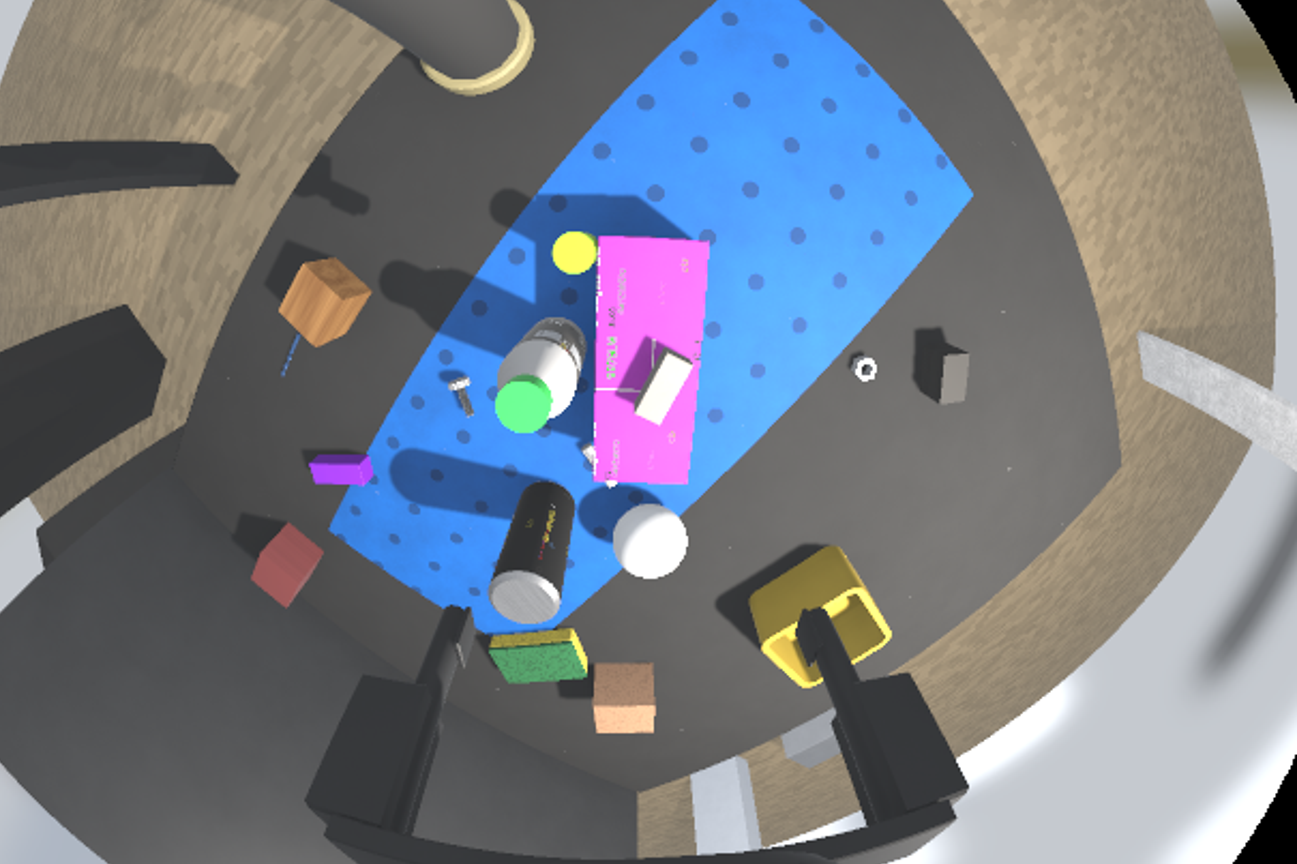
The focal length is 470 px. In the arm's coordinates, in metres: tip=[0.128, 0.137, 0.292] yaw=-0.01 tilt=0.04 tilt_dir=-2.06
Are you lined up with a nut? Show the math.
Nut: at (869, 369)
Going straight down, the gripper lands at: (630, 391)
Error right in the image ~ 0.213 m
Error up in the image ~ 0.010 m
Image right, in the arm's axes = (cos(yaw), sin(yaw)) = (cos(-0.01), sin(-0.01)) = (1.000, -0.010)
Image up, in the arm's axes = (-sin(yaw), cos(yaw)) = (0.010, 1.000)
Move = error right * image right + error up * image up = 0.213 * (1.000, -0.010) + 0.010 * (0.010, 1.000) = (0.213, 0.008) m
Goal = tip + move = (0.128, 0.137) + (0.213, 0.008) = (0.341, 0.145) m
Length of the move = sqrt(0.213**2 + 0.008**2) = 0.213 m
Lined up (within 0.02 m)? 0.213 >= 0.02, so no
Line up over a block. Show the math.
Block: at (663, 384)
Going straight down, the gripper lands at: (630, 391)
Error right in the image ~ 0.020 m
Error up in the image ~ 0.011 m
Image right, in the arm's axes = (cos(yaw), sin(yaw)) = (cos(-0.01), sin(-0.01)) = (1.000, -0.010)
Image up, in the arm's axes = (-sin(yaw), cos(yaw)) = (0.010, 1.000)
Move = error right * image right + error up * image up = 0.020 * (1.000, -0.010) + 0.011 * (0.010, 1.000) = (0.020, 0.011) m
Goal = tip + move = (0.128, 0.137) + (0.020, 0.011) = (0.148, 0.148) m
Length of the move = sqrt(0.020**2 + 0.011**2) = 0.023 m
Lined up before the move (within 0.02 m)? 0.023 >= 0.02, so no
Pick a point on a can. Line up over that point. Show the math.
Can: at (534, 556)
Going straight down, the gripper lands at: (630, 391)
Error right in the image ~ -0.065 m
Error up in the image ~ -0.110 m
Image right, in the arm's axes = (cos(yaw), sin(yaw)) = (cos(-0.01), sin(-0.01)) = (1.000, -0.010)
Image up, in the arm's axes = (-sin(yaw), cos(yaw)) = (0.010, 1.000)
Move = error right * image right + error up * image up = -0.065 * (1.000, -0.010) + (-0.110) * (0.010, 1.000) = (-0.066, -0.109) m
Goal = tip + move = (0.128, 0.137) + (-0.066, -0.109) = (0.062, 0.028) m
Length of the move = sqrt((-0.066)**2 + (-0.109)**2) = 0.127 m
Lined up before the move (within 0.02 m)? 0.127 >= 0.02, so no
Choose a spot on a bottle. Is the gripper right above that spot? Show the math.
Bottle: at (537, 371)
Going straight down, the gripper lands at: (630, 391)
Error right in the image ~ -0.055 m
Error up in the image ~ 0.028 m
Image right, in the arm's axes = (cos(yaw), sin(yaw)) = (cos(-0.01), sin(-0.01)) = (1.000, -0.010)
Image up, in the arm's axes = (-sin(yaw), cos(yaw)) = (0.010, 1.000)
Move = error right * image right + error up * image up = -0.055 * (1.000, -0.010) + 0.028 * (0.010, 1.000) = (-0.055, 0.029) m
Goal = tip + move = (0.128, 0.137) + (-0.055, 0.029) = (0.073, 0.166) m
Length of the move = sqrt((-0.055)**2 + 0.029**2) = 0.062 m
Lined up (within 0.02 m)? 0.062 >= 0.02, so no
